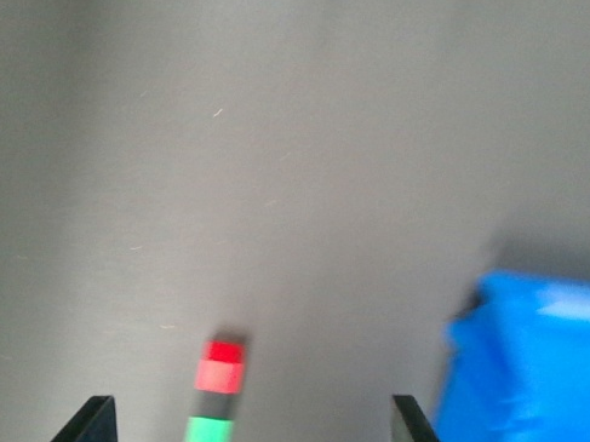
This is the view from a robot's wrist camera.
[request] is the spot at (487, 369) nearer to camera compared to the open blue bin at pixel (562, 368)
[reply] Yes.
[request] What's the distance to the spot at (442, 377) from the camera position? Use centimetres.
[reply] 51.5 cm.
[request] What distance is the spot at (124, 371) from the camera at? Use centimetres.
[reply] 47.2 cm.
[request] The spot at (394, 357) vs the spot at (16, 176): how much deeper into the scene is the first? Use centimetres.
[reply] 9.6 cm.
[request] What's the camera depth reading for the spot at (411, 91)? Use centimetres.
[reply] 42.7 cm.
